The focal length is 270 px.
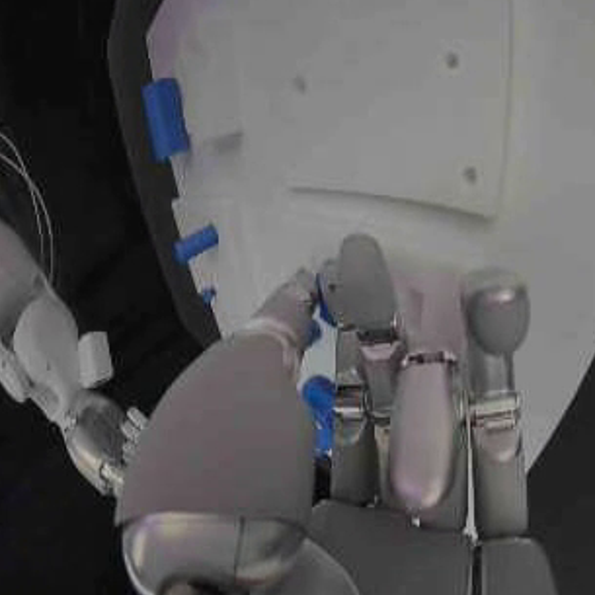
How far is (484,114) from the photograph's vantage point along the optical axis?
65 millimetres

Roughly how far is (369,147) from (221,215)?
15.1 centimetres

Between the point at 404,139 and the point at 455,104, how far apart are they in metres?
0.022

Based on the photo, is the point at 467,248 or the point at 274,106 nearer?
the point at 467,248

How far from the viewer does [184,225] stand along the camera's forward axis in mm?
292

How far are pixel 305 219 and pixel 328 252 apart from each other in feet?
0.068

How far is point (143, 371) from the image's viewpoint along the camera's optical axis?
3.752ft

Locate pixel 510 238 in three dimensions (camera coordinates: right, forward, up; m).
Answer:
(0.072, 0.074, 0.019)

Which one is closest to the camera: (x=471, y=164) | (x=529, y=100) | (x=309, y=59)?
(x=529, y=100)

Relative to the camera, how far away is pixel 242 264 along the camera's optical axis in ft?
0.739

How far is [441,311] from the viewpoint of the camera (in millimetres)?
103

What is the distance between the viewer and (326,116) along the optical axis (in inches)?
4.34

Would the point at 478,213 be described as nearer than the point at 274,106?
Yes

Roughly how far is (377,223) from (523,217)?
0.061 meters

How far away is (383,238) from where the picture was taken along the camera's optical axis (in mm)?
114

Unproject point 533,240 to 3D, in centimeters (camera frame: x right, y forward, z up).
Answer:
(7.7, 6.7, 1.9)

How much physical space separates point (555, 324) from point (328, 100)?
4.53 inches

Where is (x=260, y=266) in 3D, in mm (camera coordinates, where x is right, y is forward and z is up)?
(-28, 205, 19)

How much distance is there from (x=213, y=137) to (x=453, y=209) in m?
0.162

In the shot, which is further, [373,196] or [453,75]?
[373,196]

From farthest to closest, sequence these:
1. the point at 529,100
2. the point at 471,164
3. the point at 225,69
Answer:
1. the point at 225,69
2. the point at 471,164
3. the point at 529,100

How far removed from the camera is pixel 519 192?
6.6 cm

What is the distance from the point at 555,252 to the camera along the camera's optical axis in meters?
0.062
